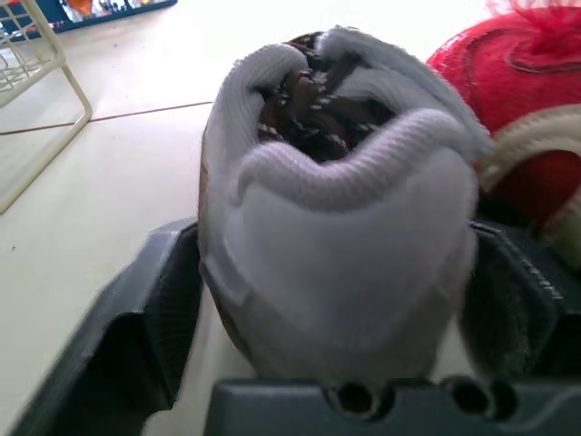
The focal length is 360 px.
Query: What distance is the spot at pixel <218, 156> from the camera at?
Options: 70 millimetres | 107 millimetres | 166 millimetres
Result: 70 millimetres
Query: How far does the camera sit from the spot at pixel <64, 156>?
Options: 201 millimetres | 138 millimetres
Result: 201 millimetres
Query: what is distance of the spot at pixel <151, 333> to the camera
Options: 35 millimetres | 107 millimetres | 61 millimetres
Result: 61 millimetres
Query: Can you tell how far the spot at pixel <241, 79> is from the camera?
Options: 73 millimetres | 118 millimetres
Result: 73 millimetres
